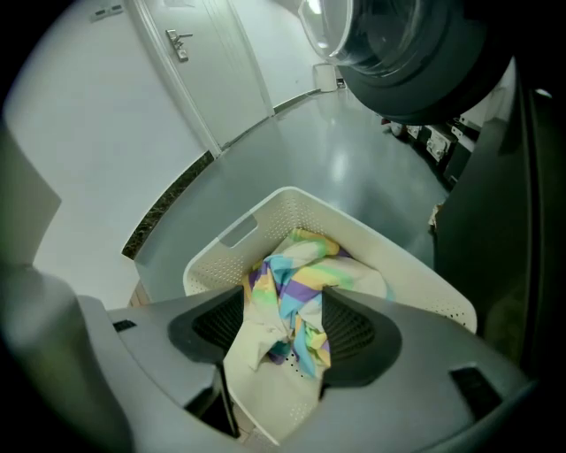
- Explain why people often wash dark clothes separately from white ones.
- Dye from dark clothes can run in the wash and stain the white ones.
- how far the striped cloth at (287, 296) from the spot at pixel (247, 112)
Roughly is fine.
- The distance is about 159 cm.
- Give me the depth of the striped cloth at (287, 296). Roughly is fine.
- The camera is 19 cm from the striped cloth at (287, 296).
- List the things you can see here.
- There is a two-jawed gripper, a pale laundry basket, a colourful cloth, a dark machine with a round door, a white door with a handle, white walls and a grey floor.
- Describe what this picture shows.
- A gripper reaches over a pale perforated basket holding a crumpled multicoloured cloth, next to a dark machine with a round open door, in a room with a grey floor.
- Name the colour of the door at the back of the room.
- White.
